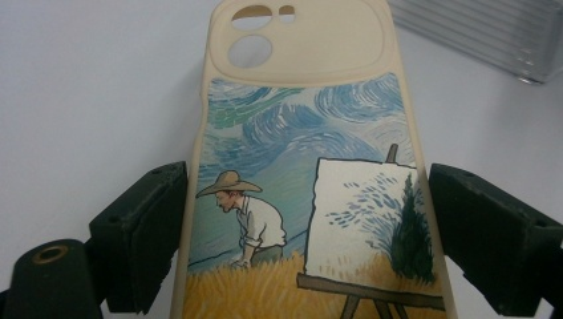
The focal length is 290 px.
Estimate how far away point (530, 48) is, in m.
0.197
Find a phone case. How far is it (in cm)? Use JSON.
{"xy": [311, 241], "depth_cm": 7.7}
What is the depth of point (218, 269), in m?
0.074
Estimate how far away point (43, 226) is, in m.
0.135
